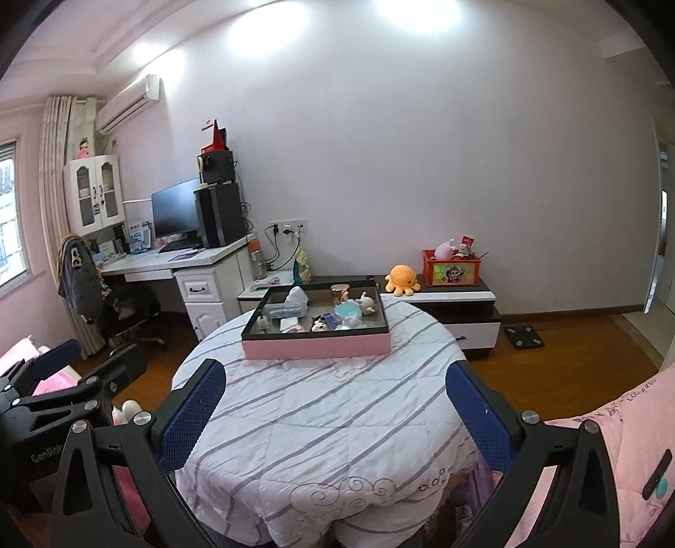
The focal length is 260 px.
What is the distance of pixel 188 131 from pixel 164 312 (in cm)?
168.0

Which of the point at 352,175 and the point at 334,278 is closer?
the point at 352,175

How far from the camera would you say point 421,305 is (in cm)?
134.0

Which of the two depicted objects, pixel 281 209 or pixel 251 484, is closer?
pixel 251 484

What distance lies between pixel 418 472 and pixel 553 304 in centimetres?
205.8

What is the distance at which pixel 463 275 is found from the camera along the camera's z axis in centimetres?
140.4

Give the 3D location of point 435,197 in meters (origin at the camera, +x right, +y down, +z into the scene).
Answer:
(0.594, -0.472, 1.485)

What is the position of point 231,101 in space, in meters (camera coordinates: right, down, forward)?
(-0.733, -1.220, 1.448)

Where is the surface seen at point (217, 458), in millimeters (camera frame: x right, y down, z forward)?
(-162, 247, 263)

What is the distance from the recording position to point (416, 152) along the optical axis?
1.41m

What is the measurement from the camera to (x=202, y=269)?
1.27 meters

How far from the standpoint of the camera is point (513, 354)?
1325 millimetres

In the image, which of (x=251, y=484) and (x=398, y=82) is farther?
(x=398, y=82)

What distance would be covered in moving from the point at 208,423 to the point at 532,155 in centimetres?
202.5

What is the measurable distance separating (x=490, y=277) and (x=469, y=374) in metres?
1.79

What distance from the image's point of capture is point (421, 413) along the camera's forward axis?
32.3 cm

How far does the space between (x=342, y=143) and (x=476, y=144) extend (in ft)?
2.73

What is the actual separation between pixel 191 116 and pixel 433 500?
232.7 cm

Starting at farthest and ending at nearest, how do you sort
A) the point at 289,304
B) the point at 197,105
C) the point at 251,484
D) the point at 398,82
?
the point at 197,105 > the point at 398,82 > the point at 289,304 > the point at 251,484

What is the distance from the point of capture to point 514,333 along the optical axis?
4.927ft

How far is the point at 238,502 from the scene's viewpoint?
0.24 m

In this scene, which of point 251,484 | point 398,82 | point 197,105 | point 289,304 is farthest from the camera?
point 197,105

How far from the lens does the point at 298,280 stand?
1597mm
